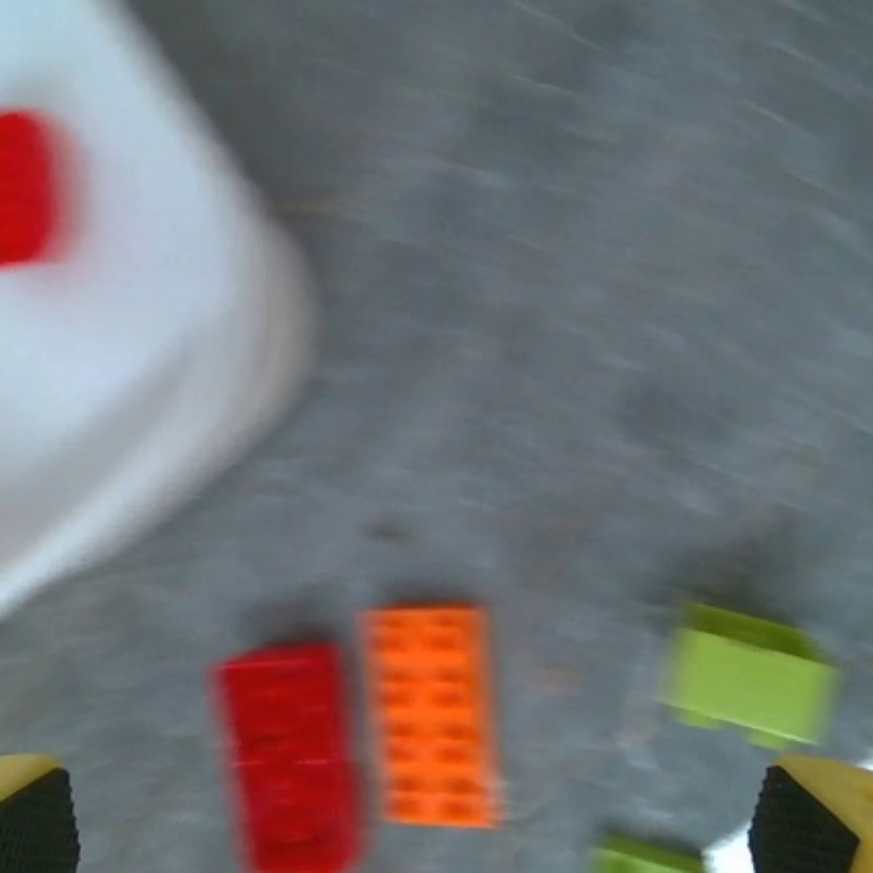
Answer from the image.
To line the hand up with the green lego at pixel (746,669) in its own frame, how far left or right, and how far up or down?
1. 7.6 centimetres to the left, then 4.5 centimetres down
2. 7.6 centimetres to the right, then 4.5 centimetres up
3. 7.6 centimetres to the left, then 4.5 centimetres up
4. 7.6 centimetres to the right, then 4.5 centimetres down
4
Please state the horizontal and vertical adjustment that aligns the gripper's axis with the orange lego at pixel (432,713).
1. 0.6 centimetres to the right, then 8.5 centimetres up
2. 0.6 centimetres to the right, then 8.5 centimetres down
2
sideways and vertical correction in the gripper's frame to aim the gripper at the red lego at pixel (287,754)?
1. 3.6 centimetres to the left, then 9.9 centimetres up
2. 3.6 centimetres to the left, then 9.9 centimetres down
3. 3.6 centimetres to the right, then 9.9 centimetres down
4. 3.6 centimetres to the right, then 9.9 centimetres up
2
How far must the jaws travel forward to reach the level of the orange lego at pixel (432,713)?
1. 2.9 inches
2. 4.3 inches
2
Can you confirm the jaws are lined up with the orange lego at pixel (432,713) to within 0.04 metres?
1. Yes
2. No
2
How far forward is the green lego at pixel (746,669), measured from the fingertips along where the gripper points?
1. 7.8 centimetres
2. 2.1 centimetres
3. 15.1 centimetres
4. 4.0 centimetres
1
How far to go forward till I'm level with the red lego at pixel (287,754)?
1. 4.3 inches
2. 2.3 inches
1
